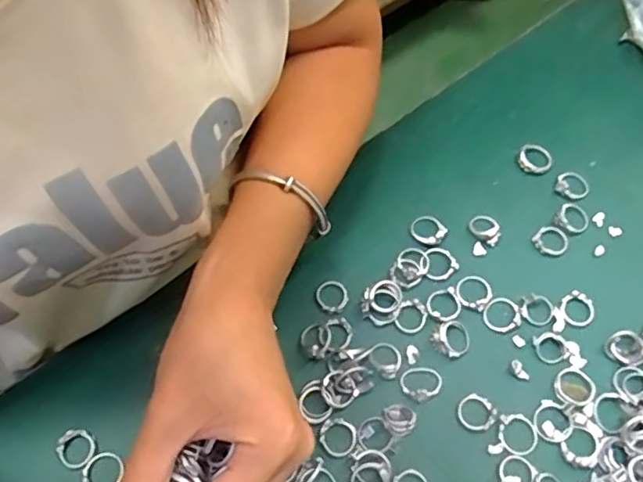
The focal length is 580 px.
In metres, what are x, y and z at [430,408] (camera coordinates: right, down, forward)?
(0.062, 0.096, 0.330)

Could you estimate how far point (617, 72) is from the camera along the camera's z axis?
1.433 ft

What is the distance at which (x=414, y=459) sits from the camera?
0.319 meters

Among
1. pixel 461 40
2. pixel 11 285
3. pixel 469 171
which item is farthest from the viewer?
pixel 461 40

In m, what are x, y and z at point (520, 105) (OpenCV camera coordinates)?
(0.144, -0.098, 0.420)

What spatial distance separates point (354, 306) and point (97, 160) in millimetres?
188

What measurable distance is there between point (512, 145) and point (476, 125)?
2.9cm

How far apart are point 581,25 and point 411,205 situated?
210 millimetres

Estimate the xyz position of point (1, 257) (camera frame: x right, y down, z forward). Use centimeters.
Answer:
(-12.4, 0.6, 22.4)

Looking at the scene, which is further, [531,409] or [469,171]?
[469,171]

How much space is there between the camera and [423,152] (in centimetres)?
40.6

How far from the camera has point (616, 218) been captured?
14.86 inches

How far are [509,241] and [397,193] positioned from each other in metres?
0.079

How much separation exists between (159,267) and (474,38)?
1.271m

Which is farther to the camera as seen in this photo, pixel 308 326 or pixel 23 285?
pixel 308 326

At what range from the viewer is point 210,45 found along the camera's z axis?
0.750 ft

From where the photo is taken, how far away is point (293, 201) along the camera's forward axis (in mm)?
309

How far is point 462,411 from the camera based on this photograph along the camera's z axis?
330mm

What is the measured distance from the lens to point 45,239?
230 millimetres

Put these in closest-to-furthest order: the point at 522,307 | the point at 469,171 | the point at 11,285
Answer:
the point at 11,285 < the point at 522,307 < the point at 469,171

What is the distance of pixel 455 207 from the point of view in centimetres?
38.8

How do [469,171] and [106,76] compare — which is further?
[469,171]

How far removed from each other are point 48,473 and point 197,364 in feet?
0.486
